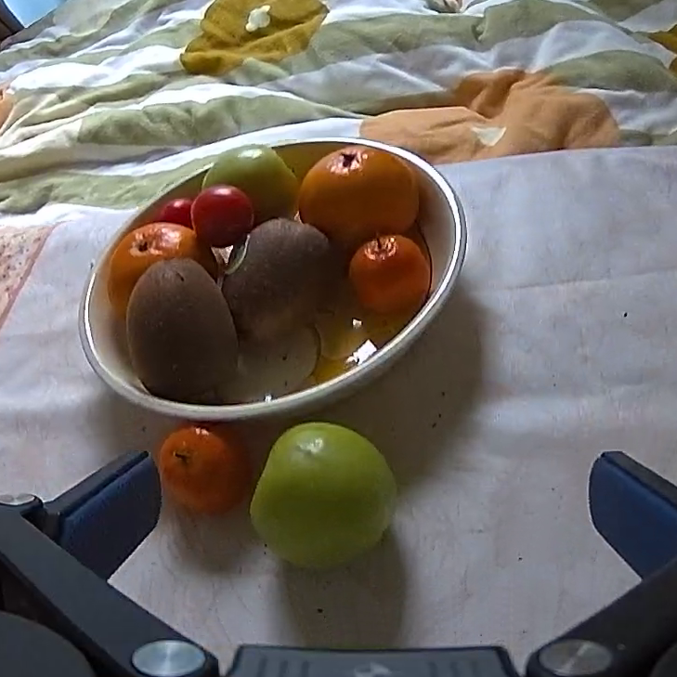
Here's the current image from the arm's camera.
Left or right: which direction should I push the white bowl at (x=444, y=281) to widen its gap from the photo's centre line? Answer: Right.
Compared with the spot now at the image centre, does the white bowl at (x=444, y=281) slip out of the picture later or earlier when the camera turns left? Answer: Earlier.
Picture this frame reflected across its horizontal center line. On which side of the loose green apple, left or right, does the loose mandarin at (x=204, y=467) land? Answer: Left.
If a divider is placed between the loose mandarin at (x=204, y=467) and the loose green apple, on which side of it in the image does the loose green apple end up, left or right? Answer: Right.
